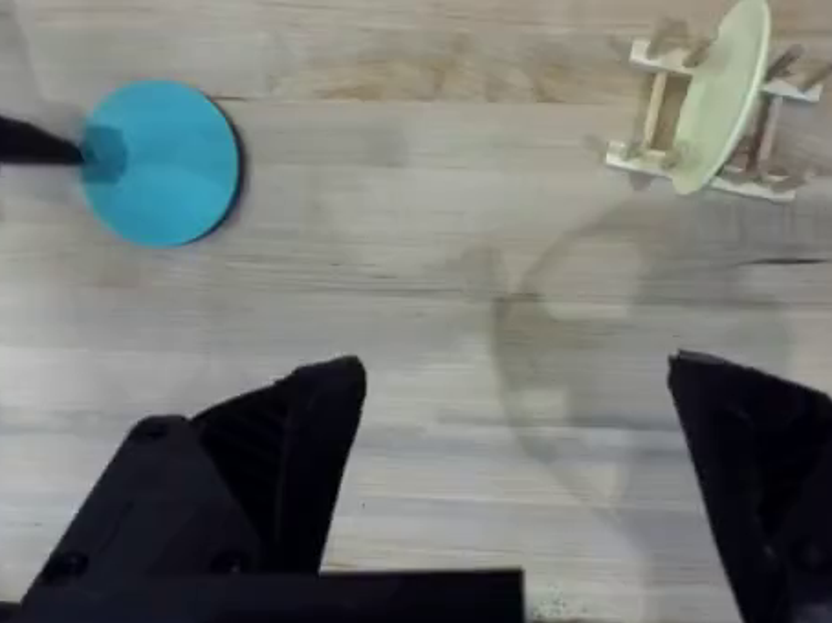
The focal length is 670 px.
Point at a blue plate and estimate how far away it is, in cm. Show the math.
Position in the image: (160, 173)
Edges: (161, 81), (161, 246)
Size in the image = 246 - 81 = 165 px
True size ≈ 11.5 cm
Distance = focal length · true size / size in the image = 670 · 11.5 / 165 = 46.7 cm
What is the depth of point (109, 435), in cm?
49.5
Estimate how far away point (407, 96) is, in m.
0.465
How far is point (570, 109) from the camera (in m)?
0.460
